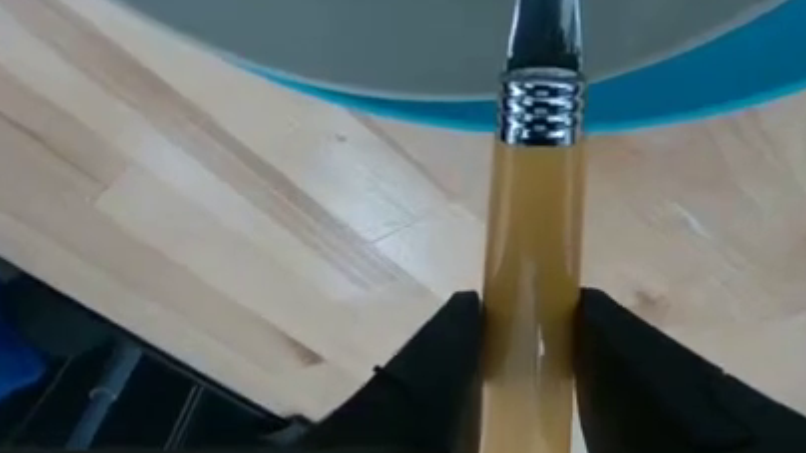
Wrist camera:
### How far apart are the jaw tips and the spoon near (537, 156)? Use centimetres.
3.0 cm

